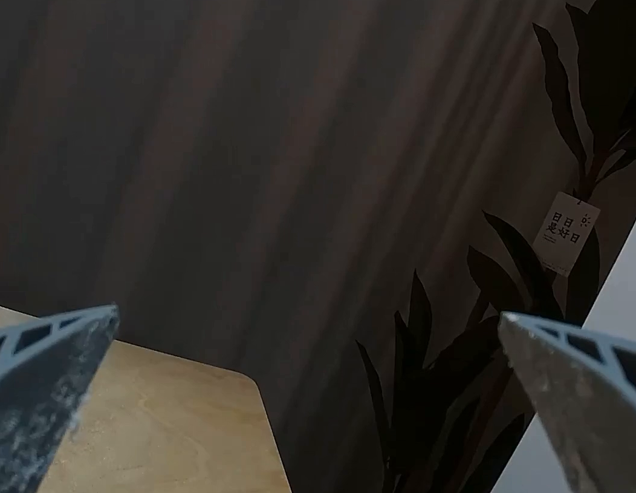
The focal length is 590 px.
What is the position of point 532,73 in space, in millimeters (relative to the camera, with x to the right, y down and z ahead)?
(458, -357, 1200)

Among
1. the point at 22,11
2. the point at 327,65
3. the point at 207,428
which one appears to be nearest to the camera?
the point at 207,428

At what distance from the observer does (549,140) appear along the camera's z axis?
1.229 metres

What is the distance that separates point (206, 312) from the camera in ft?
3.856

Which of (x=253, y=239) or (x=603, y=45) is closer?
(x=603, y=45)

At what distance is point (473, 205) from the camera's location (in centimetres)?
125.4

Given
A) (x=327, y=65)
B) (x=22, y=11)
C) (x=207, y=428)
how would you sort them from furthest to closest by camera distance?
(x=327, y=65)
(x=22, y=11)
(x=207, y=428)

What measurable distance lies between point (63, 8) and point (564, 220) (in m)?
0.942

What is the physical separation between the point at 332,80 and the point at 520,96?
426 millimetres

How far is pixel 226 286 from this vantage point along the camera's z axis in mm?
1166

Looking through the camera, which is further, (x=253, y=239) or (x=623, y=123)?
(x=253, y=239)

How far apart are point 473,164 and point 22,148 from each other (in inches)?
34.70

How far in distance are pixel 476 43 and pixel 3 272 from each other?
3.311 feet

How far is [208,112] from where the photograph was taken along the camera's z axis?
1.051 m

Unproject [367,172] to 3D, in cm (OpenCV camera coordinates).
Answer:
(10.0, -14.1, 116.2)

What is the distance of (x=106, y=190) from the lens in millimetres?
1050

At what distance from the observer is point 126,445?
44.7cm

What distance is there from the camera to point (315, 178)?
45.34 inches

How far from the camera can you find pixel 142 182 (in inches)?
41.63

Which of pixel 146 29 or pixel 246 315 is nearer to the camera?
pixel 146 29

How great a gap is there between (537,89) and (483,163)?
19.9 centimetres

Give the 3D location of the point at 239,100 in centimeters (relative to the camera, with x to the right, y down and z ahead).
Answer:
(-14.5, -26.3, 106.1)

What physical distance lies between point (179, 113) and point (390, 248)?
509 mm
